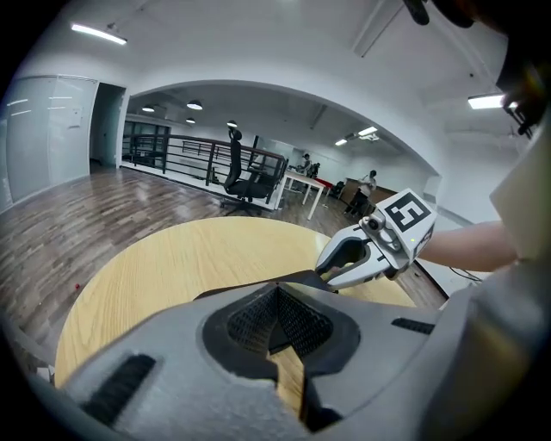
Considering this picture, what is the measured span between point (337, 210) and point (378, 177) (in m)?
2.249

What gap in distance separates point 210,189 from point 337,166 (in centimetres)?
580.1

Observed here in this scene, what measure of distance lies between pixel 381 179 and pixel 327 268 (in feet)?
18.537

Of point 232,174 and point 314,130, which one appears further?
point 314,130

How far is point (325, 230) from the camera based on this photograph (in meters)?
2.405

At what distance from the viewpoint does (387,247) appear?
15.6 cm

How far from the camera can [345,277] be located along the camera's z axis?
0.540 ft

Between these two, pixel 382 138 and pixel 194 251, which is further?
pixel 382 138

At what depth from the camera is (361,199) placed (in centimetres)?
390.7

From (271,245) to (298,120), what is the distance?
655.5cm

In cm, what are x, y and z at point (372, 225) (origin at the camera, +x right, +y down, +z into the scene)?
(15.5, 1.1, 18.2)

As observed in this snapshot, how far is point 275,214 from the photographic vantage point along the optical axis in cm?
236.4

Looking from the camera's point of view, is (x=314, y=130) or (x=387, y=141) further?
(x=314, y=130)

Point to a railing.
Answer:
(171, 145)

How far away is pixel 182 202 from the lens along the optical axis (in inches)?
66.27

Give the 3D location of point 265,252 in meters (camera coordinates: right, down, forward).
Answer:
(-0.021, 0.067, 0.250)

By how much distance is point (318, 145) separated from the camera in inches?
213.39

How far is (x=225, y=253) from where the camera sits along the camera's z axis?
215 mm
